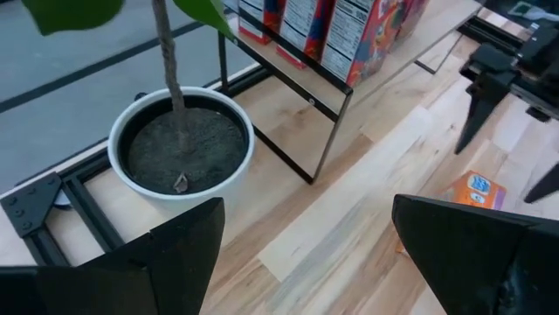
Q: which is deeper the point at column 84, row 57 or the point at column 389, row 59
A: The point at column 84, row 57
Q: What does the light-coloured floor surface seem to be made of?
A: Wood or wood-look planks
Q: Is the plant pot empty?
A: No, a plant is growing in it.
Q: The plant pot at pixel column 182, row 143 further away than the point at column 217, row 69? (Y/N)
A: N
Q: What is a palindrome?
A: A palindrome is a word or phrase that reads the same forwards and backwards.
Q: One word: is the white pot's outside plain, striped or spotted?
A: Plain
